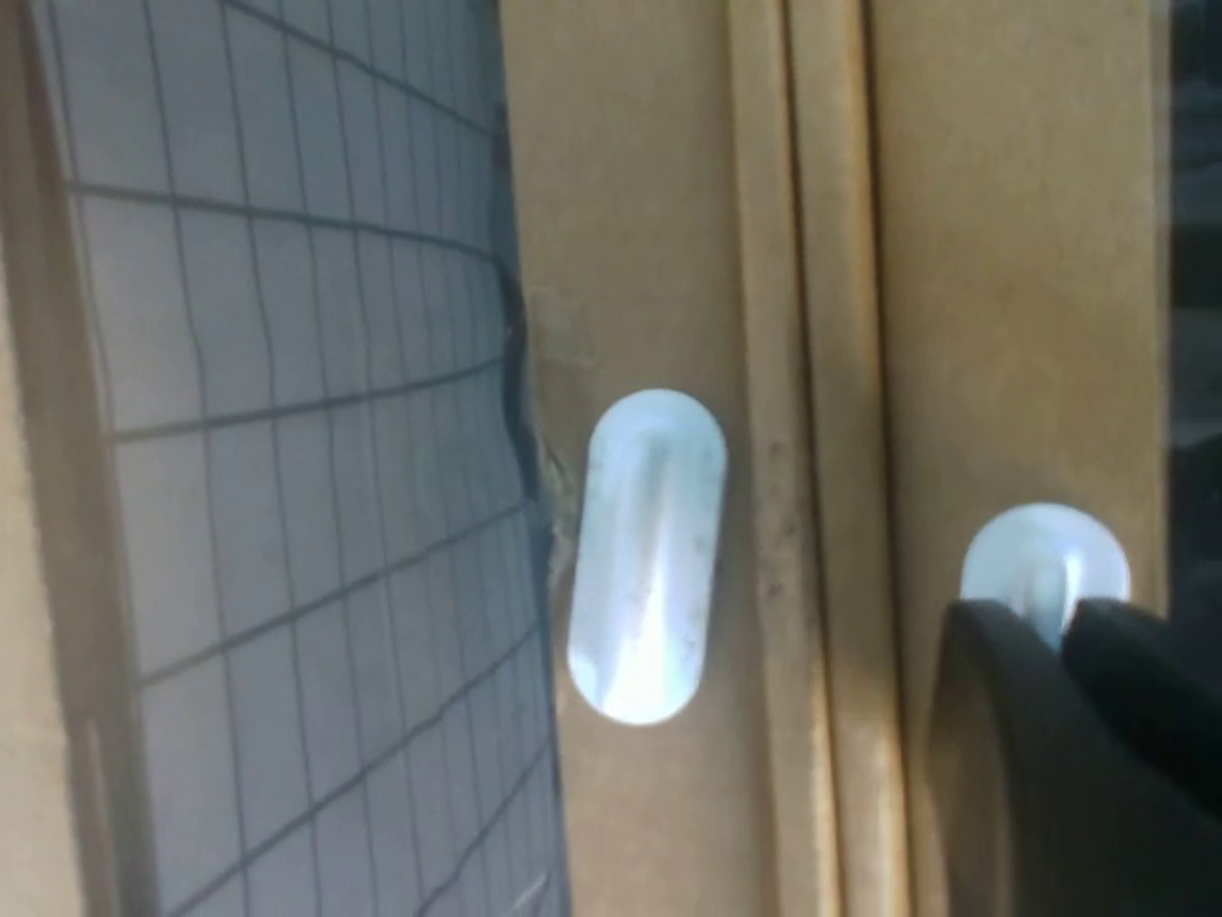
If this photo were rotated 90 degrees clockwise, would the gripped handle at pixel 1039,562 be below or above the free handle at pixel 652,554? below
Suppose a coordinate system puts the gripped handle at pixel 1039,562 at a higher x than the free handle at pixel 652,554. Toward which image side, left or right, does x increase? right
